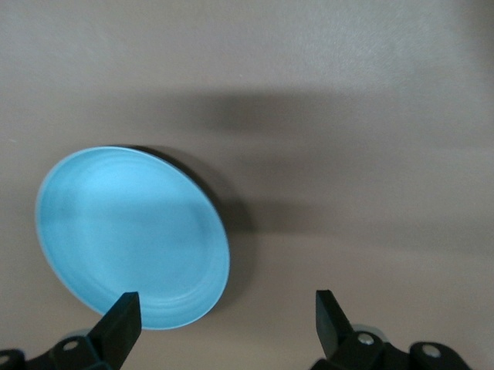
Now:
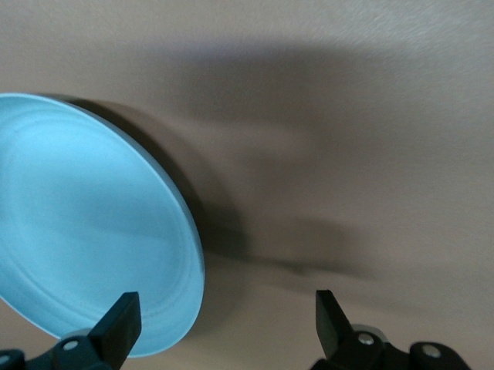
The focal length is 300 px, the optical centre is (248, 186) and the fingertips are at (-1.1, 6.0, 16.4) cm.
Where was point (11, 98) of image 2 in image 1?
[90, 151]
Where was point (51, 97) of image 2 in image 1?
[118, 146]
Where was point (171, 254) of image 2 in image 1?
[204, 247]
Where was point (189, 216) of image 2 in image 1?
[217, 214]
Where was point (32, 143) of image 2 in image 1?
[101, 179]
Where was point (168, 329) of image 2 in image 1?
[200, 304]
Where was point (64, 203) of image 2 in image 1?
[122, 220]
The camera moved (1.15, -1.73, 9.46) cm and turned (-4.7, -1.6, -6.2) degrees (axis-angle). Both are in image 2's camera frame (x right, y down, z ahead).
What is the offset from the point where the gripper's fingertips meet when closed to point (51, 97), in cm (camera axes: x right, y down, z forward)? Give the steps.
Same point in image 1: (118, 146)
Lens distortion: small
Corrected for the turn = (118, 146) rotated by (4.7, 1.6, 6.2) degrees = (132, 108)
Disparity in x = 132 - 51 = 81 px
Pixels from centre = 132 - 248 = -116 px
Depth = (focal length * move right - pixels from centre * move ahead) / disparity = (300 * 1.15 - (-116) * 9.46) / 81 = (345 - (-1097.36)) / 81 = 1442.36 / 81 = 17.8 cm
Right of the camera: about -11.9 cm
Down from the camera: about -5.3 cm
From the fingertips = (right, down, depth) - fingertips = (-11.9, -5.3, 17.8) - (-1.1, 6.0, 16.4) = (-10.8, -11.3, 1.4) cm
Is that point where the fingertips would close? no
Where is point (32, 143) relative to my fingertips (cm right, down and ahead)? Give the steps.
Same point in image 1: (101, 179)
Lens distortion: small
Corrected for the turn = (101, 179) rotated by (4.7, 1.6, 6.2) degrees = (113, 139)
Disparity in x = 113 - 32 = 81 px
Pixels from centre = 113 - 248 = -135 px
Depth = (focal length * move right - pixels from centre * move ahead) / disparity = (300 * 1.15 - (-135) * 9.46) / 81 = (345 - (-1277.1)) / 81 = 1622.1 / 81 = 20.0 cm
Right of the camera: about -14.6 cm
Down from the camera: about -2.9 cm
From the fingertips = (right, down, depth) - fingertips = (-14.6, -2.9, 20.0) - (-1.1, 6.0, 16.4) = (-13.5, -8.9, 3.6) cm
Is that point where the fingertips would close? no
